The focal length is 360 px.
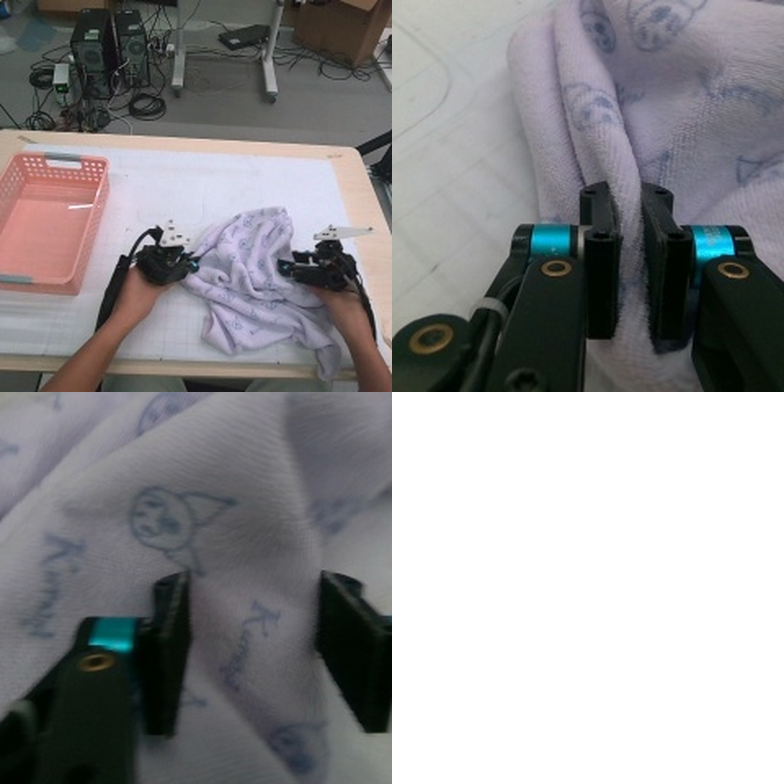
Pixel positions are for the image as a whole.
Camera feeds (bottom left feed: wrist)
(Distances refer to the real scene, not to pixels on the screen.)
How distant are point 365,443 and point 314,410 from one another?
0.061 feet

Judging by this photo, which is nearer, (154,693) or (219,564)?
(154,693)

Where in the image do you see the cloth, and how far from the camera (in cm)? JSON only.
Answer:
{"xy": [198, 497], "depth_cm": 9.2}

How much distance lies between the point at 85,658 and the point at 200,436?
58mm

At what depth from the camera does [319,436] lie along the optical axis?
9.2cm

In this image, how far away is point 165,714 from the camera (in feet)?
0.25

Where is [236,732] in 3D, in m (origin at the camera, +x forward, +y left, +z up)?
(0.086, -0.010, -0.035)

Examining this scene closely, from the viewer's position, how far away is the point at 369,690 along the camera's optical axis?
0.227 feet

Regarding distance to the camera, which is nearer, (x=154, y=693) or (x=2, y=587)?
(x=154, y=693)

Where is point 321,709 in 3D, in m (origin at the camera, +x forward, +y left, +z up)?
(0.093, -0.034, -0.033)

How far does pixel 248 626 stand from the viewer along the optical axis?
0.10 m

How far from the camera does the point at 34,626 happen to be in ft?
0.32

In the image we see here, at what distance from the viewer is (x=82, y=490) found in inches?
3.81

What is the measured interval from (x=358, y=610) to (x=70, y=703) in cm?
5.8

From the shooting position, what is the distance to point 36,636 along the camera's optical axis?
0.325ft

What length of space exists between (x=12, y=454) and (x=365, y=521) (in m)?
0.14

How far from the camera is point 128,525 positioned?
3.83 inches
